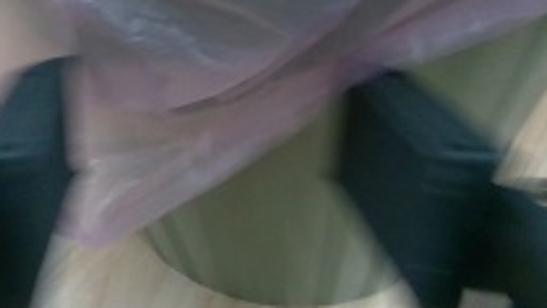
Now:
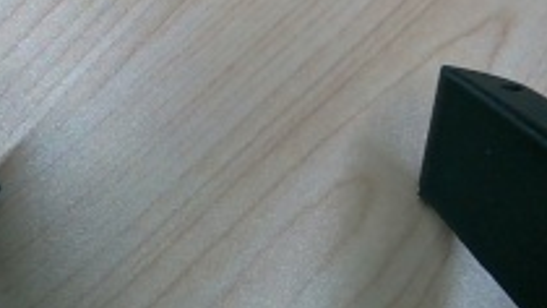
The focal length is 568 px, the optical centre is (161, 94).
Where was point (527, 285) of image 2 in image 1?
on the gripper
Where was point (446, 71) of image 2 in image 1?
on the gripper
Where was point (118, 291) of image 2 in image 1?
out of view
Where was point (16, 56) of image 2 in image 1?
out of view
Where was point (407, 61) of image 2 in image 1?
out of view
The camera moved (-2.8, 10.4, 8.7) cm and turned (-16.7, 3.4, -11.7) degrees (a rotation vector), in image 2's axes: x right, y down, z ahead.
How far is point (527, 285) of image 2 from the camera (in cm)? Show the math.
In image 1: it moves with the camera, so can't triangulate
Depth by eye ~ 7.2 cm
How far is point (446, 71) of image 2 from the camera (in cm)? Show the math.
In image 1: it moves with the camera, so can't triangulate
Depth by eye ~ 8.6 cm
